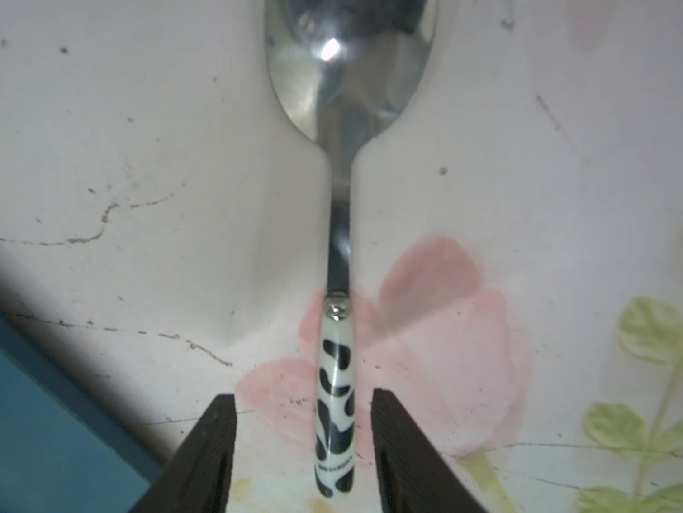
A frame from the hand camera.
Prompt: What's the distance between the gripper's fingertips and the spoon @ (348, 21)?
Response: 99 millimetres

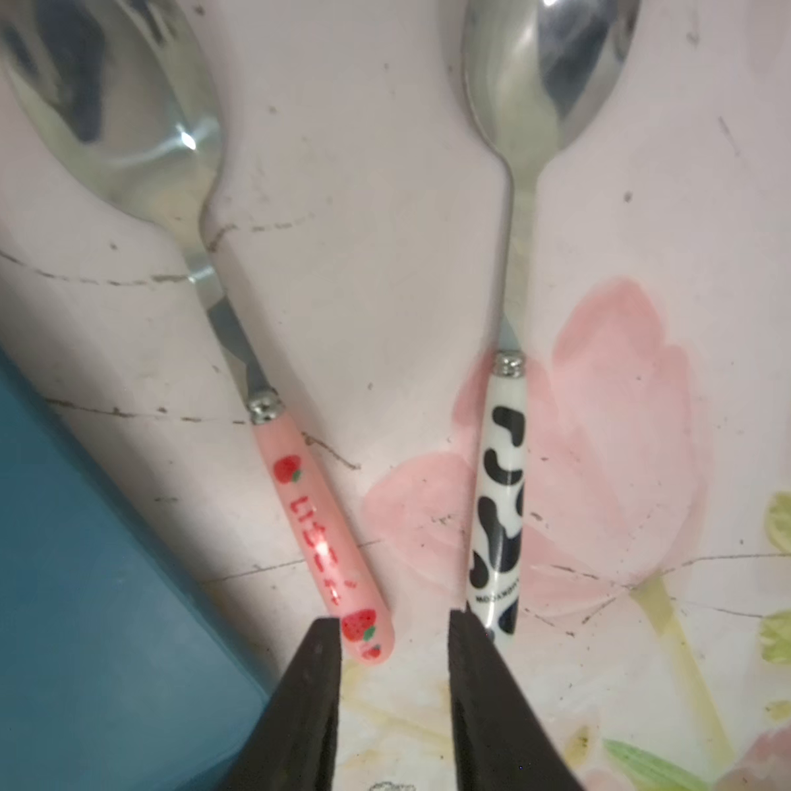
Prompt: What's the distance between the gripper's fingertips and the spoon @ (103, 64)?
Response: 119 millimetres

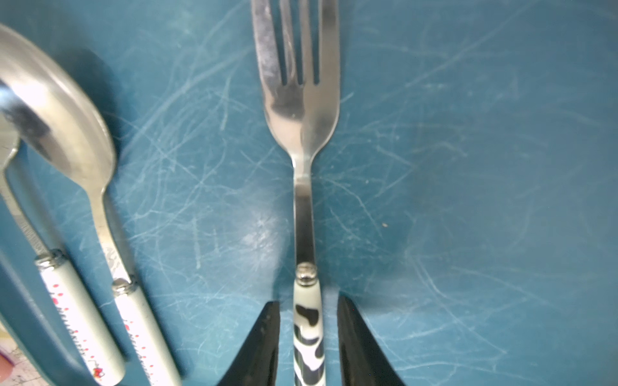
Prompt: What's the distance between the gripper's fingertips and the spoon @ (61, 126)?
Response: 118 millimetres

